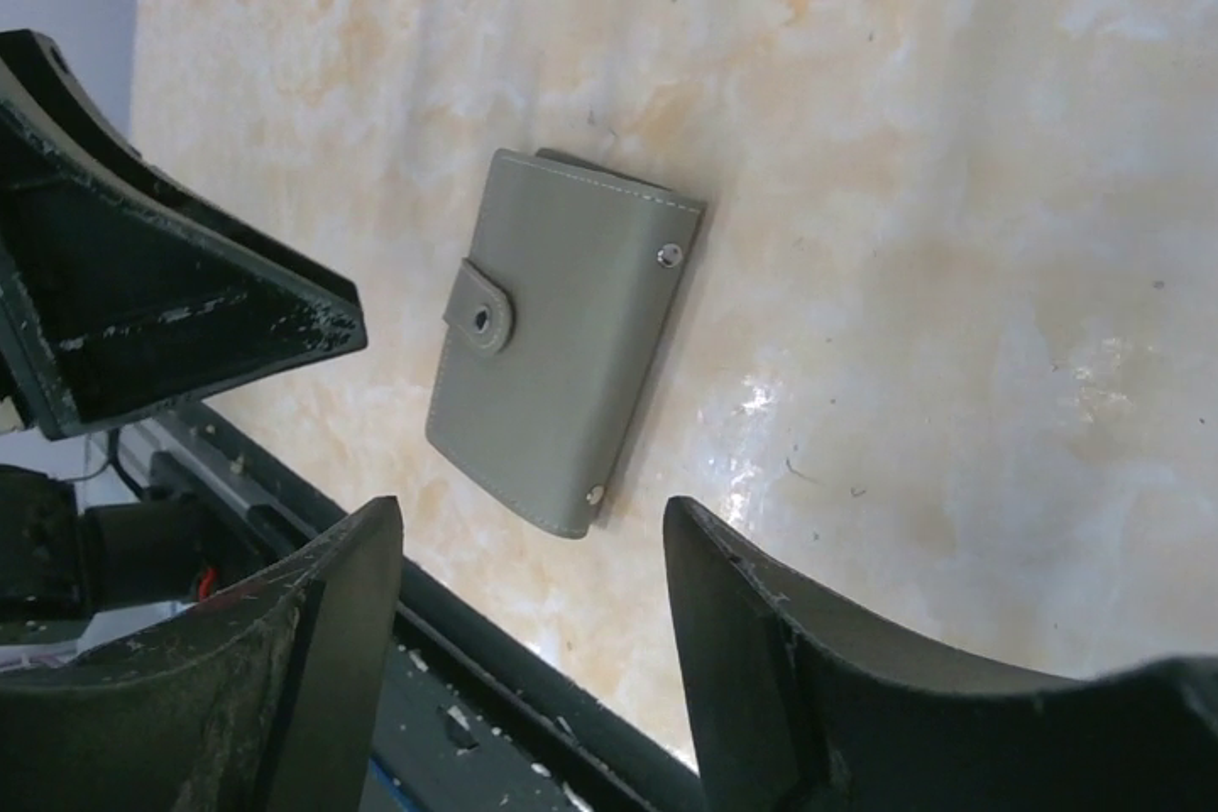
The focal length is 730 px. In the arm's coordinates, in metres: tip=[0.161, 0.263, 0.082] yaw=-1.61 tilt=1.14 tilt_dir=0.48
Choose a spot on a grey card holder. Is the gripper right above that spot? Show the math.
Grey card holder: pixel (569, 274)
Going straight down, the gripper lands at: (725, 496)
Gap right in the image ≈ -0.037 m
Gap up in the image ≈ 0.063 m
Image right, in the arm's axes = (cos(yaw), sin(yaw)) = (cos(-1.61), sin(-1.61)) = (-0.039, -0.999)
Image up, in the arm's axes = (-sin(yaw), cos(yaw)) = (0.999, -0.039)
Move = gap right × image right + gap up × image up = -0.037 × (-0.039, -0.999) + 0.063 × (0.999, -0.039) = (0.064, 0.035) m
Target = tip + move = (0.161, 0.263) + (0.064, 0.035) = (0.225, 0.298) m
Distance to move = √(0.064² + 0.035²) = 0.073 m
Lined up (within 0.02 m)? 0.073 ≥ 0.02, so no
